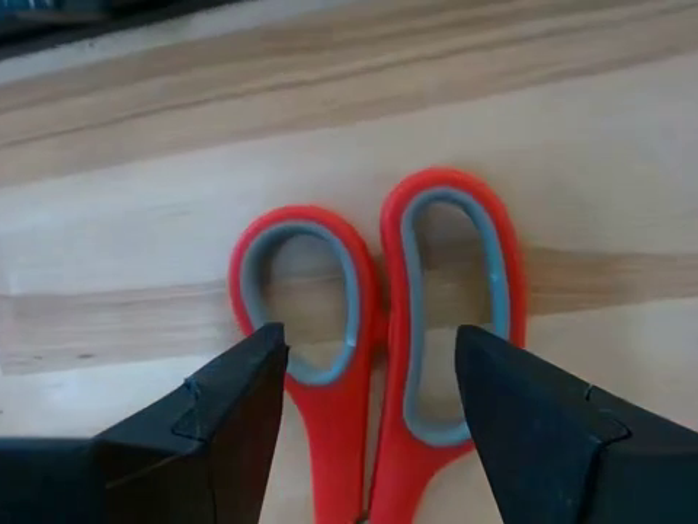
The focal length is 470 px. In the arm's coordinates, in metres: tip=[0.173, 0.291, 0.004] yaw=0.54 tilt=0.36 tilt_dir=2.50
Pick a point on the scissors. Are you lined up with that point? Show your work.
Scissors: pixel (422, 444)
Going straight down, the gripper lands at: (382, 340)
Gap right in the picture ≈ 0.010 m
Gap up in the picture ≈ -0.027 m
Picture right, in the arm's axes = (cos(yaw), sin(yaw)) = (cos(0.54), sin(0.54)) = (0.858, 0.514)
Picture up, in the arm's axes = (-sin(yaw), cos(yaw)) = (-0.514, 0.858)
Move = gap right * picture right + gap up * picture up = 0.010 * (0.858, 0.514) + (-0.027) * (-0.514, 0.858) = (0.022, -0.018) m
Target = tip + move = (0.173, 0.291) + (0.022, -0.018) = (0.195, 0.273) m
Length of the move = sqrt(0.022^2 + (-0.018)^2) = 0.028 m
Lined up (within 0.02 m)? 0.028 >= 0.02, so no
